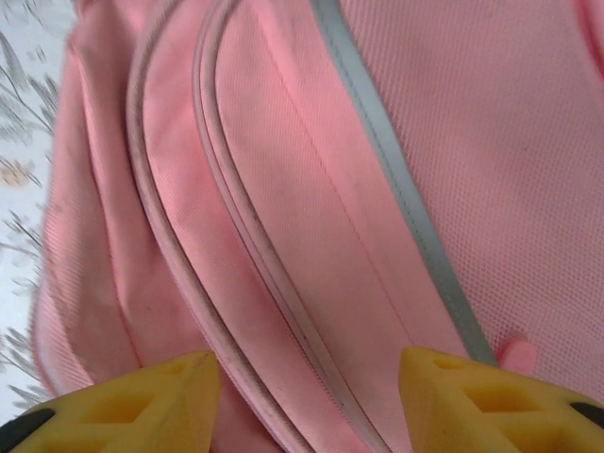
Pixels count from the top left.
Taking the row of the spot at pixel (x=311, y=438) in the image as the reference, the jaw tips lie above it.
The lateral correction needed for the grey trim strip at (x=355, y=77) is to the right.
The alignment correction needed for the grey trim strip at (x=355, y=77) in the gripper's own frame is 2 centimetres right and 6 centimetres up.
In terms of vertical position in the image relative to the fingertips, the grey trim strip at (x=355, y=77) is further up.
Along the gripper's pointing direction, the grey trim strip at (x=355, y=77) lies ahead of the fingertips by 6 centimetres.
